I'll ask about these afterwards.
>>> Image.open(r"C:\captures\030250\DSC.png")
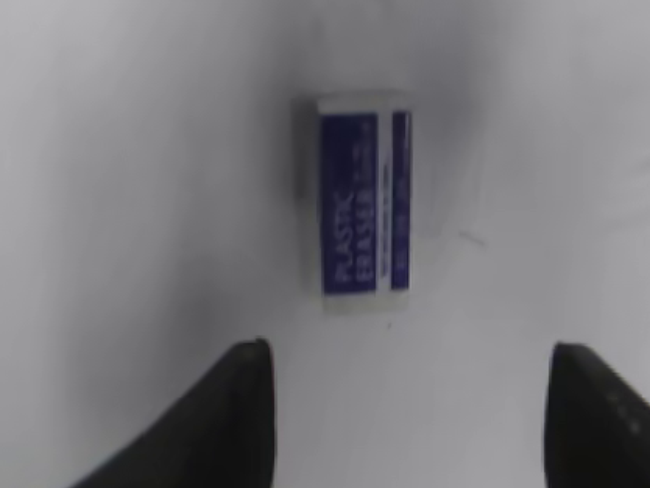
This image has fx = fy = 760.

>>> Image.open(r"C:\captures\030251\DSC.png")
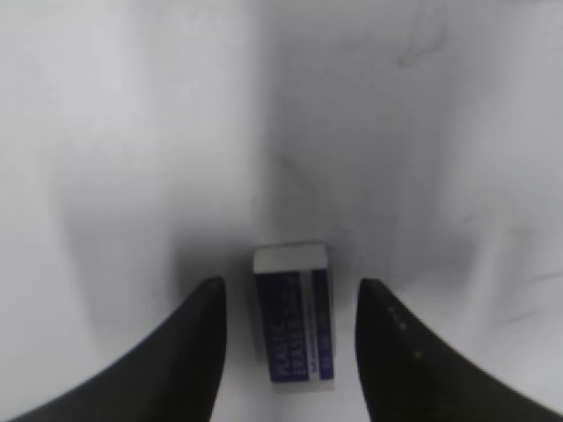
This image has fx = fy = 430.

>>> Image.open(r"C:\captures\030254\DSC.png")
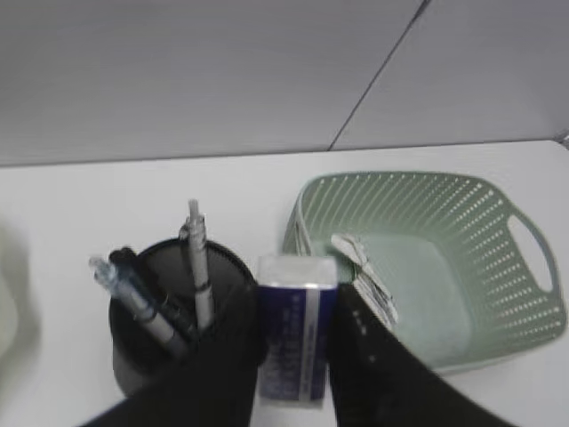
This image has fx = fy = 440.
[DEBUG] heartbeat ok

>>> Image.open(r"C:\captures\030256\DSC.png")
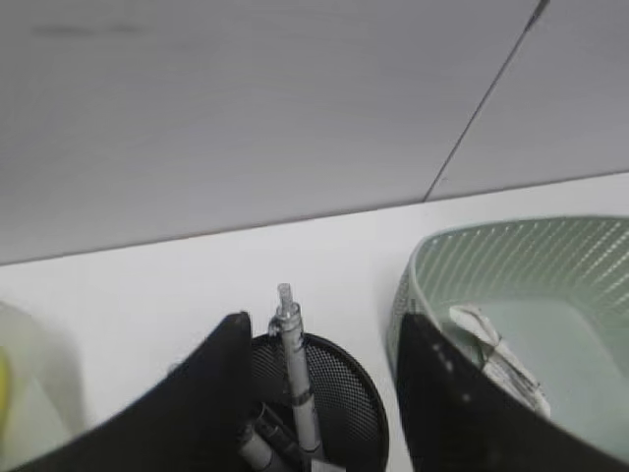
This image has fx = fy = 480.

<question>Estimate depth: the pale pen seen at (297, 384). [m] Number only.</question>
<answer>0.219</answer>
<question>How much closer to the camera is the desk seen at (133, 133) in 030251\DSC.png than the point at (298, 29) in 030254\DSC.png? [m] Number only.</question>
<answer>0.227</answer>
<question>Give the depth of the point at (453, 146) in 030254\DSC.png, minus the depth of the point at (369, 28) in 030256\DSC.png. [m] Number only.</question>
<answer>0.285</answer>
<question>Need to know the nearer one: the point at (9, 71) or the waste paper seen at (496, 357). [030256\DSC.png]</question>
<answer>point at (9, 71)</answer>
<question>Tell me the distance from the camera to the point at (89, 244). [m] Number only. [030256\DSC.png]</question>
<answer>0.334</answer>
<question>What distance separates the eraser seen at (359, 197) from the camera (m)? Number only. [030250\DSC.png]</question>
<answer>0.161</answer>
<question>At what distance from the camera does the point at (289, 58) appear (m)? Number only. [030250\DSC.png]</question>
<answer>0.156</answer>
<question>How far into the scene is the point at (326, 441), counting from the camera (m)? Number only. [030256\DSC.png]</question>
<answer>0.216</answer>
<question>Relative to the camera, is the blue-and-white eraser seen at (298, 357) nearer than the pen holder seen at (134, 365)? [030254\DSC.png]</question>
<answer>yes</answer>
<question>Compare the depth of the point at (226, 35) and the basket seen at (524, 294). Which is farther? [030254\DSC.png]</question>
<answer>basket seen at (524, 294)</answer>
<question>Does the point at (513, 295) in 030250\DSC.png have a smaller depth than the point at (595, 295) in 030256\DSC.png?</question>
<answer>yes</answer>
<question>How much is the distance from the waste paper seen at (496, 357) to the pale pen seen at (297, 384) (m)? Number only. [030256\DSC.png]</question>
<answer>0.167</answer>
